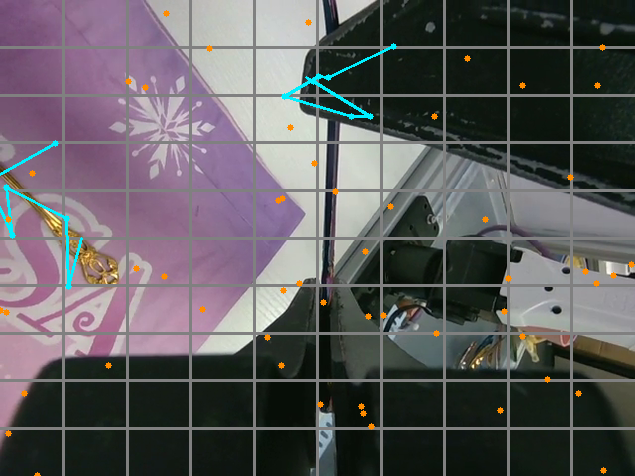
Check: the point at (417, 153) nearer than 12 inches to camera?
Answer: no
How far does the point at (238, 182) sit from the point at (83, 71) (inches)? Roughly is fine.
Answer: 5 inches
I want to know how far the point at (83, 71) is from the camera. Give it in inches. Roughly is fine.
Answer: 9 inches
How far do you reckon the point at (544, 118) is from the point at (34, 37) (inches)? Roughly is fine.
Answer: 10 inches
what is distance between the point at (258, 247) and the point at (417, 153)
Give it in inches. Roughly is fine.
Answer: 11 inches
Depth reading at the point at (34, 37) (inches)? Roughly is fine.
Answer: 8 inches
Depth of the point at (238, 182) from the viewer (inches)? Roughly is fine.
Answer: 13 inches
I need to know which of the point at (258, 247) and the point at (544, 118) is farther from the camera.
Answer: the point at (258, 247)
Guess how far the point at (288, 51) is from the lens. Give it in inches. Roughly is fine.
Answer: 13 inches
